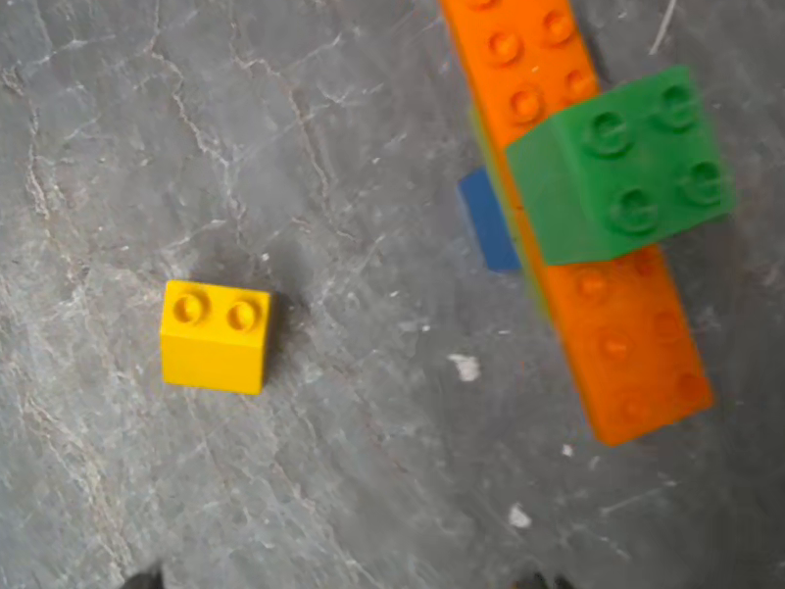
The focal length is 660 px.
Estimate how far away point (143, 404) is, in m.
0.228
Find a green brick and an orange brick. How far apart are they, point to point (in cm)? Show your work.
Green brick: pixel (616, 169), depth ≈ 14.2 cm
Orange brick: pixel (616, 312), depth ≈ 17.6 cm
Difference across the image ≈ 3.5 cm
Depth difference = 17.6 - 14.2 = 3.4 cm
Total distance = sqrt(difference across the image^2 + depth difference^2) = sqrt(3.5^2 + 3.4^2) = 4.9 cm
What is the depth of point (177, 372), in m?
0.213
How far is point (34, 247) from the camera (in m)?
0.230
